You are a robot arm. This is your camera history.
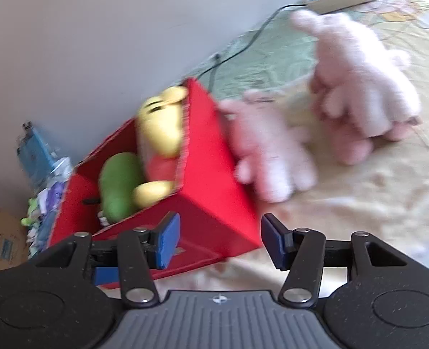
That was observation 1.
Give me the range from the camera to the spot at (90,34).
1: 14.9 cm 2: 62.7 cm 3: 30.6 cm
2: 62.7 cm
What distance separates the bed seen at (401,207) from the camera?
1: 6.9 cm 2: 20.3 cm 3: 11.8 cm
2: 20.3 cm
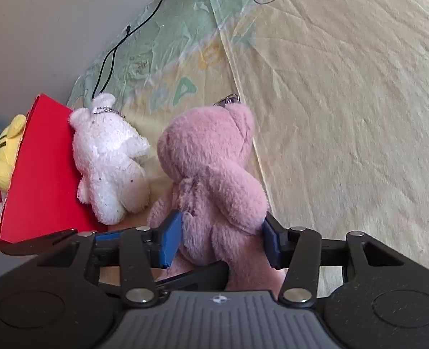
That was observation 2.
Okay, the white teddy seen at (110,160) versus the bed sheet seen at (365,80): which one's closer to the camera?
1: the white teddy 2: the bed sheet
2: the bed sheet
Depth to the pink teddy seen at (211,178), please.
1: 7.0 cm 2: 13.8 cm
2: 13.8 cm
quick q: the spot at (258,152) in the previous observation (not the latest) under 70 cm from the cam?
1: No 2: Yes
2: Yes
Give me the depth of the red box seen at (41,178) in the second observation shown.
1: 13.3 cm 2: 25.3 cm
2: 25.3 cm
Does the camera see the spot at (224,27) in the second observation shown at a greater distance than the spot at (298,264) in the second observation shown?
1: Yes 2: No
1: Yes
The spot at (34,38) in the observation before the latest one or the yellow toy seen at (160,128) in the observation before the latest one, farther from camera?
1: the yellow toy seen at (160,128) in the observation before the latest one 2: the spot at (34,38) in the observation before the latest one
2: the spot at (34,38) in the observation before the latest one
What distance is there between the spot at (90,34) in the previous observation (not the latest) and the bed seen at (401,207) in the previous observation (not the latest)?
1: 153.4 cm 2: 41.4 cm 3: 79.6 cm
3: 79.6 cm
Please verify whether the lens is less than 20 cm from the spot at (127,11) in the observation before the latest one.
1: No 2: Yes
1: No
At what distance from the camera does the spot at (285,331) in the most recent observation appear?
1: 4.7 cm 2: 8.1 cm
1: 4.7 cm
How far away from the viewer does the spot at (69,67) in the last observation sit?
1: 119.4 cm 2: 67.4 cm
2: 67.4 cm
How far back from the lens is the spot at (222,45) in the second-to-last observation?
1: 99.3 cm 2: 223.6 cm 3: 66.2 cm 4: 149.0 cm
3: 66.2 cm
